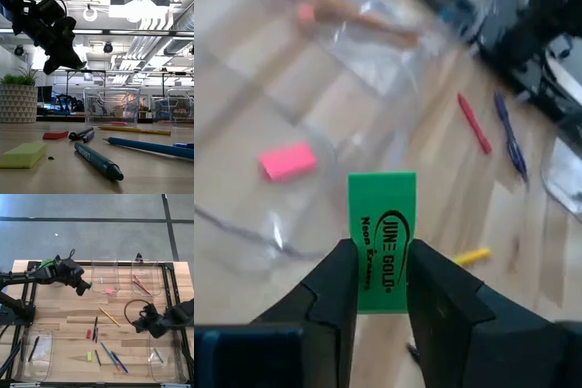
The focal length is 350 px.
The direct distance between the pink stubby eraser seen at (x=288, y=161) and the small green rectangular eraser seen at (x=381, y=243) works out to twenty centimetres.
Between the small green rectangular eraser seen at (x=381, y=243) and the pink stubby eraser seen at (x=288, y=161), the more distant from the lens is the pink stubby eraser.
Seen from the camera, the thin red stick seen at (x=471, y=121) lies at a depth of forty-five centimetres.
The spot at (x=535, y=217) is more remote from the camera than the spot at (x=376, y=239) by thirty-five centimetres.
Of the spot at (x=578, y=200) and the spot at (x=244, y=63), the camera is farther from the spot at (x=578, y=200).
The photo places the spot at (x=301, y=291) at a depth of seven centimetres.
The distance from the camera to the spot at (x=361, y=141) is thirty-four centimetres.
